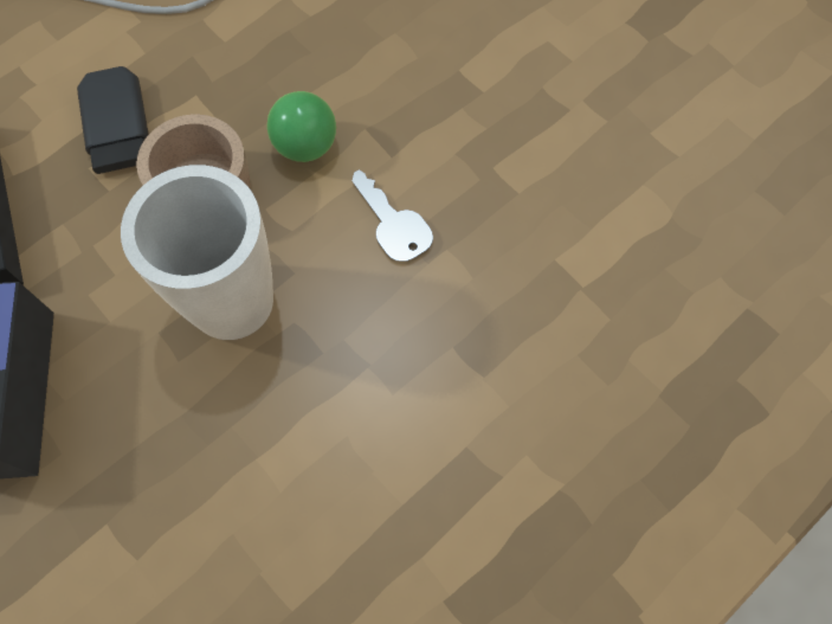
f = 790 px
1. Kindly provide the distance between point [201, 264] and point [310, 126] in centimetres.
7.2
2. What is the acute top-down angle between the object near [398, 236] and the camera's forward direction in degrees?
36
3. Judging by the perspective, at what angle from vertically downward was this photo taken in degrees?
21
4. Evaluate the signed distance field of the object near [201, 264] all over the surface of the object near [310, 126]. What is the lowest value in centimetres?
4.5
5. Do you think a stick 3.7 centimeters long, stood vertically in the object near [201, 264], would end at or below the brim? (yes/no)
Yes.
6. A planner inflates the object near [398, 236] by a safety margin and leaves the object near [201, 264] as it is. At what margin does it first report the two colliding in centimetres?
4.7
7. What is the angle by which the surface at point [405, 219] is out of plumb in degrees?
90
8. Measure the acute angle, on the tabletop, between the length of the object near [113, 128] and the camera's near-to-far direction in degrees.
17
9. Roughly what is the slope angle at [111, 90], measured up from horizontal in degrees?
0
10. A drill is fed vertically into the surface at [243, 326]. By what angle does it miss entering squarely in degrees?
83
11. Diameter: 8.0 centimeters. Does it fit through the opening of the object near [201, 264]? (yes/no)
No.
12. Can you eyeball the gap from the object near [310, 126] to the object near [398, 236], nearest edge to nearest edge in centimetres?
1.5
